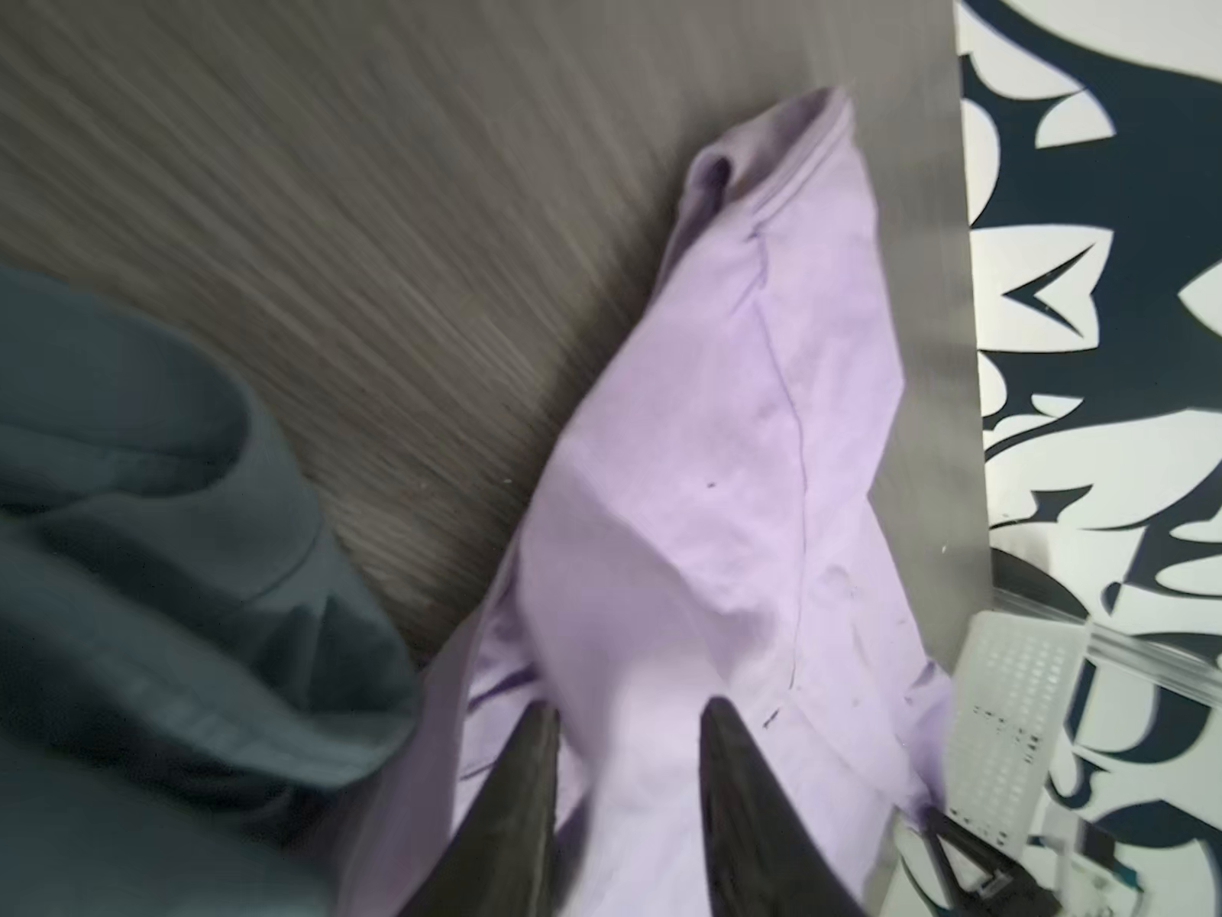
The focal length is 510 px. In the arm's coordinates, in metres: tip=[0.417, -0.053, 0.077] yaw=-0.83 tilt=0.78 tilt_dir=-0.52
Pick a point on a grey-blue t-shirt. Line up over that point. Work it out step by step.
Grey-blue t-shirt: at (72, 516)
Spot straight below the gripper: (479, 613)
Offset right in the image ~ -0.064 m
Offset up in the image ~ 0.043 m
Image right, in the arm's axes = (cos(yaw), sin(yaw)) = (cos(-0.83), sin(-0.83)) = (0.675, -0.738)
Image up, in the arm's axes = (-sin(yaw), cos(yaw)) = (0.738, 0.675)
Move = offset right * image right + offset up * image up = -0.064 * (0.675, -0.738) + 0.043 * (0.738, 0.675) = (-0.011, 0.076) m
Target = tip + move = (0.417, -0.053) + (-0.011, 0.076) = (0.406, 0.023) m
Distance to move = sqrt((-0.011)**2 + 0.076**2) = 0.077 m
Lined up before the move (within 0.02 m)? 0.077 >= 0.02, so no
